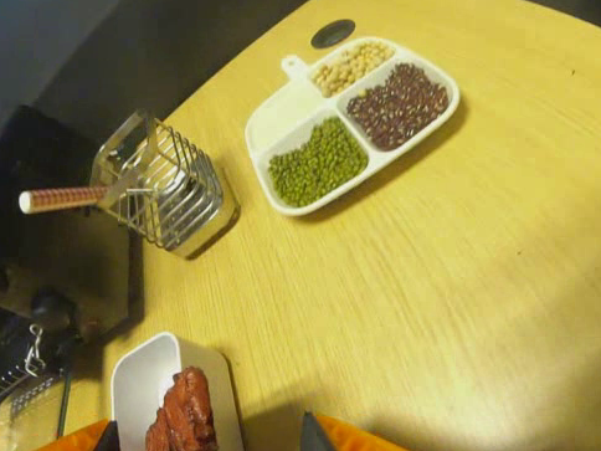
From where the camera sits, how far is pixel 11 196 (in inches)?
10.42

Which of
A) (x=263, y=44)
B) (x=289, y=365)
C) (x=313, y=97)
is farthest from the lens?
(x=263, y=44)

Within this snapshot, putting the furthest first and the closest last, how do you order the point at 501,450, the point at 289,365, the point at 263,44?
the point at 263,44, the point at 289,365, the point at 501,450

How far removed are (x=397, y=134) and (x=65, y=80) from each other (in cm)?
45.0

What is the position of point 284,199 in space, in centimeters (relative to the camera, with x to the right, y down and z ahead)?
(-1.0, -2.0, 26.9)

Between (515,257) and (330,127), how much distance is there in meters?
0.160

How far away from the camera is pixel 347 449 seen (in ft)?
0.363

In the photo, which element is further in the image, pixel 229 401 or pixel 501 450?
pixel 229 401

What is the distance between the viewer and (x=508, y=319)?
16.1 cm

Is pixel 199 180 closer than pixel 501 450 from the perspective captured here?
No

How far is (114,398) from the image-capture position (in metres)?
0.207

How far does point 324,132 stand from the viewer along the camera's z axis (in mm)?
278

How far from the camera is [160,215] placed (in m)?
0.317

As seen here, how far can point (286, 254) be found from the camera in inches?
10.32

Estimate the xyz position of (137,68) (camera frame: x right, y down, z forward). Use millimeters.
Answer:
(-203, -244, 462)

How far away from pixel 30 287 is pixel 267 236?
0.191m

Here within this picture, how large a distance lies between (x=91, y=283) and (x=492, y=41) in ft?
1.283

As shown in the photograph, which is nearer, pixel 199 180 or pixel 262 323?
pixel 262 323

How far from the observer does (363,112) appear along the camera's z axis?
10.36 inches

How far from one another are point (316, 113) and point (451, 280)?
0.168 metres

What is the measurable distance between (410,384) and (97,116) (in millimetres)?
526

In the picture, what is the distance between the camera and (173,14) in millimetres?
429

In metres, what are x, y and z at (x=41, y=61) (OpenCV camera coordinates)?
(-0.327, -0.265, 0.409)
